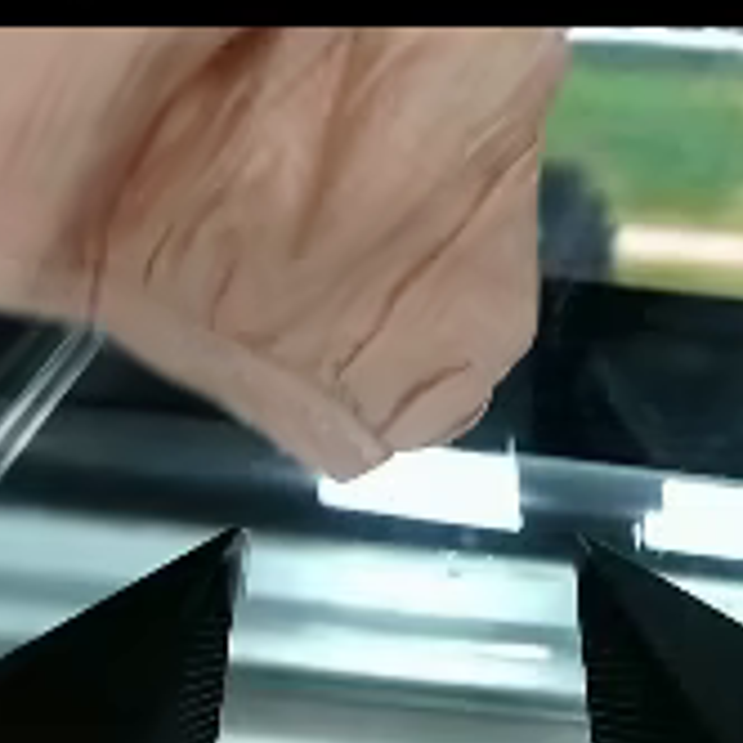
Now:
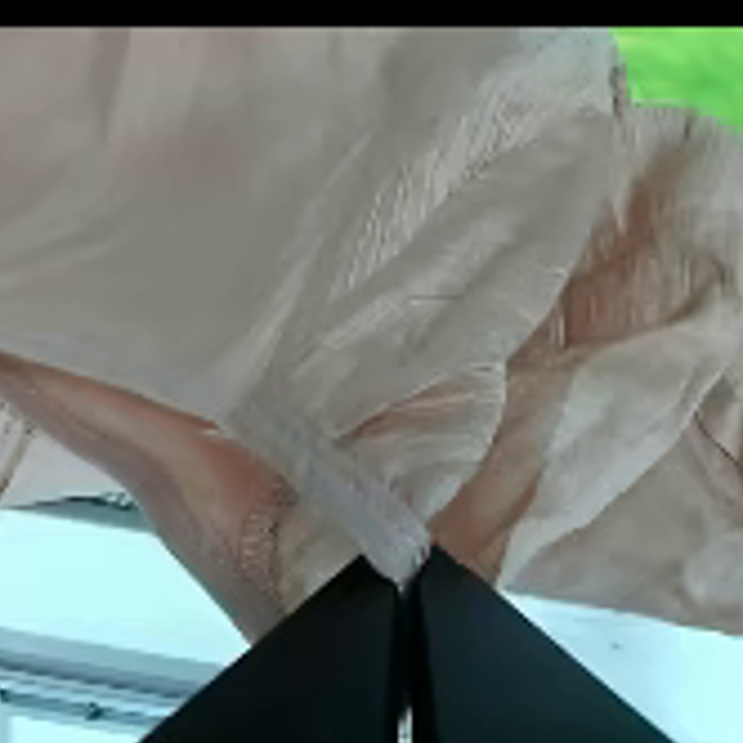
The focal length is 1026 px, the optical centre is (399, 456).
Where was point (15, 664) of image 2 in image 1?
out of view
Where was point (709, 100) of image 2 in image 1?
out of view
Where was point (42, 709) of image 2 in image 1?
out of view
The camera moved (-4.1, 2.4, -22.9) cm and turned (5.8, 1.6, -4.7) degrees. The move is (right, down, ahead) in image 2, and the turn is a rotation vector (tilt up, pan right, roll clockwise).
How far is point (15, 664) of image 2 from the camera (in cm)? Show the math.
Same point in image 1: out of view, so can't triangulate
Depth: about 47.0 cm
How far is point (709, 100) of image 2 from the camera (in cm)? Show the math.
Same point in image 1: out of view, so can't triangulate
Depth: about 36.1 cm
